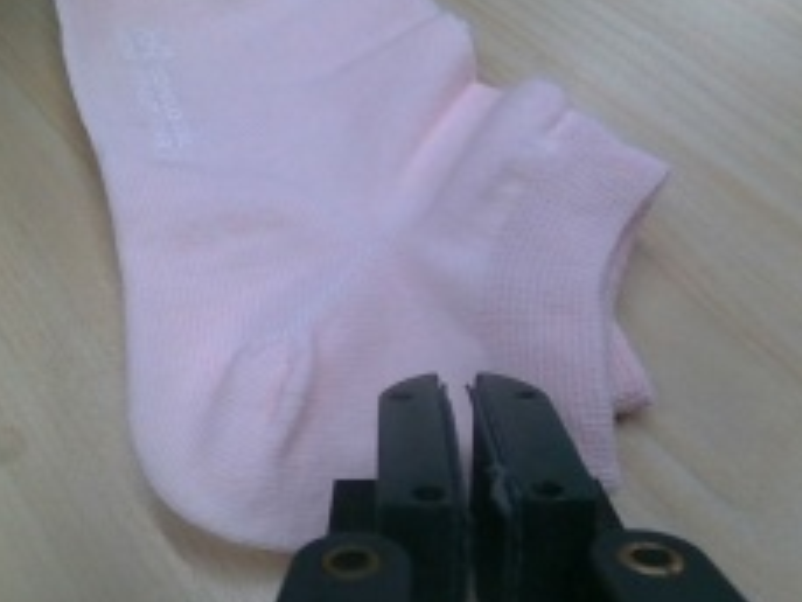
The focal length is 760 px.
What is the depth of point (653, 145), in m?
0.160
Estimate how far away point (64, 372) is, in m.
0.125
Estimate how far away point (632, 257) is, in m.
0.142
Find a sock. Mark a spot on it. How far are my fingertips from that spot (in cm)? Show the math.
Where the fingertips would meet: at (451, 439), depth ≈ 11.2 cm
Sock: at (372, 211), depth ≈ 13.0 cm
Ahead = object depth − fingertip depth = 13.0 − 11.2 = 1.8 cm
Right of the fingertips ≈ -1.2 cm
Down from the fingertips ≈ -3.8 cm
Distance = √(ahead² + right² + down²) = √(1.8² + (-1.2)² + (-3.8)²) = 4.4 cm
